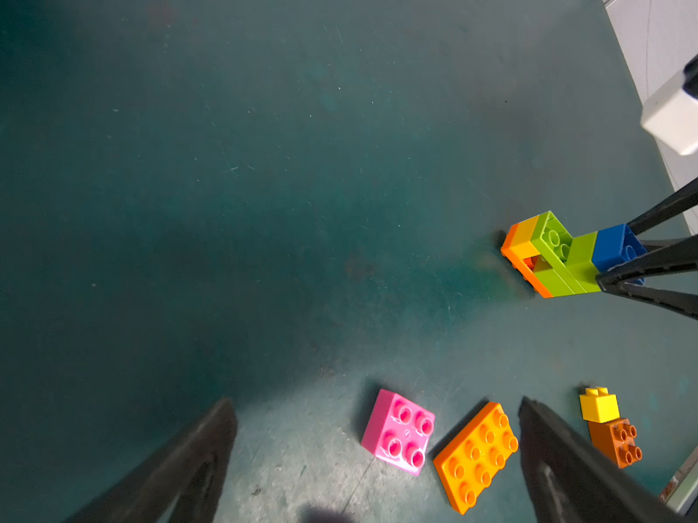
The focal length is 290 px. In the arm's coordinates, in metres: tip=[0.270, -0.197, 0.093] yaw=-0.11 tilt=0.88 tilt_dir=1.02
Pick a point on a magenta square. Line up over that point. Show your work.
Magenta square: pixel (400, 426)
Going straight down, the gripper lands at: (314, 391)
Error right in the picture ≈ 0.046 m
Error up in the picture ≈ -0.018 m
Picture right, in the arm's axes = (cos(yaw), sin(yaw)) = (cos(-0.11), sin(-0.11)) = (0.994, -0.110)
Picture up, in the arm's axes = (-sin(yaw), cos(yaw)) = (0.110, 0.994)
Move = error right · picture right + error up · picture up = 0.046 · (0.994, -0.110) + (-0.018) · (0.110, 0.994) = (0.044, -0.023) m
Target = tip + move = (0.270, -0.197) + (0.044, -0.023) = (0.314, -0.220) m
Length of the move = √(0.044² + (-0.023)²) = 0.050 m
Lined up before moving (within 0.02 m)? 0.050 ≥ 0.02, so no
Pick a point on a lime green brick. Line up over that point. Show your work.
Lime green brick: pixel (580, 266)
Going straight down, the gripper lands at: (314, 391)
Error right in the picture ≈ 0.185 m
Error up in the picture ≈ 0.077 m
Picture right, in the arm's axes = (cos(yaw), sin(yaw)) = (cos(-0.11), sin(-0.11)) = (0.994, -0.110)
Picture up, in the arm's axes = (-sin(yaw), cos(yaw)) = (0.110, 0.994)
Move = error right · picture right + error up · picture up = 0.185 · (0.994, -0.110) + 0.077 · (0.110, 0.994) = (0.192, 0.056) m
Target = tip + move = (0.270, -0.197) + (0.192, 0.056) = (0.462, -0.141) m
Length of the move = √(0.192² + 0.056²) = 0.200 m
Lined up before moving (within 0.02 m)? 0.200 ≥ 0.02, so no
